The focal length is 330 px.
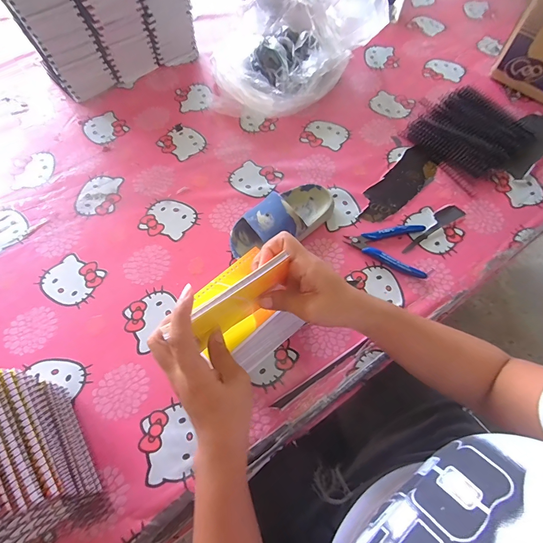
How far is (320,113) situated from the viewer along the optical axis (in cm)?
62.6

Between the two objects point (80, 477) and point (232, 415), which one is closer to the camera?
point (232, 415)

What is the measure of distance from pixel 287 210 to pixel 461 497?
1.138 feet

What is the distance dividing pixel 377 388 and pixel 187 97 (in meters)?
0.657

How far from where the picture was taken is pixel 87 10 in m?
0.547

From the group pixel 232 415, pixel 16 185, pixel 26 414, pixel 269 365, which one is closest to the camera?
pixel 232 415

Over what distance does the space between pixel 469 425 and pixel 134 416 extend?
43.6 centimetres

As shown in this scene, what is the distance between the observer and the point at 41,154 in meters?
0.582

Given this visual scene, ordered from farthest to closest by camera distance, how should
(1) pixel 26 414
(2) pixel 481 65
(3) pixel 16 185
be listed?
1. (2) pixel 481 65
2. (3) pixel 16 185
3. (1) pixel 26 414

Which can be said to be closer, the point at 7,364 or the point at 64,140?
the point at 7,364

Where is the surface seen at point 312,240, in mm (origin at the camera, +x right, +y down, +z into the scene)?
(63, -47, 499)

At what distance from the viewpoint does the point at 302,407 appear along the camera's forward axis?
1.284ft

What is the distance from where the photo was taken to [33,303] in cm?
45.7

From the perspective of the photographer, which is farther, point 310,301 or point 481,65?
point 481,65

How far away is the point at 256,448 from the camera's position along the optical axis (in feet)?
1.238

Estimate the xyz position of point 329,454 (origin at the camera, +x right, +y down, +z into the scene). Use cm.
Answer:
(9.1, 28.7, 51.3)

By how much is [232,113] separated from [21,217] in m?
0.401

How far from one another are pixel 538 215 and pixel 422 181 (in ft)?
0.585

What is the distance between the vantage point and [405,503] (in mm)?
244

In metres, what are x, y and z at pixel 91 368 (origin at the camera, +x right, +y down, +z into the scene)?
(-0.229, 0.124, 0.416)

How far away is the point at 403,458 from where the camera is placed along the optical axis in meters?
0.448

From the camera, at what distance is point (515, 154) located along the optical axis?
561 millimetres

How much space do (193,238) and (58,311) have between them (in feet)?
0.690
